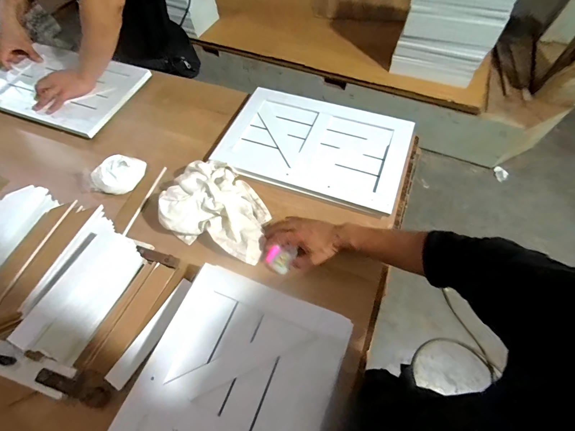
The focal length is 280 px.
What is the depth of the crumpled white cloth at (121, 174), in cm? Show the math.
Endpoints: (89, 174), (144, 174)
True size ≈ 12.7 cm
Size in pixels = 144 - 89 = 55 px
Depth = focal length · true size / size in pixels = 280 · 12.7 / 55 = 64.7 cm
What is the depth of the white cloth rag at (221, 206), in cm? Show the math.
Endpoints: (161, 192), (265, 225)
True size ≈ 22.7 cm
Size in pixels = √((265 - 161)² + (225 - 192)²) = 109 px
Depth = focal length · true size / size in pixels = 280 · 22.7 / 109 = 58.3 cm
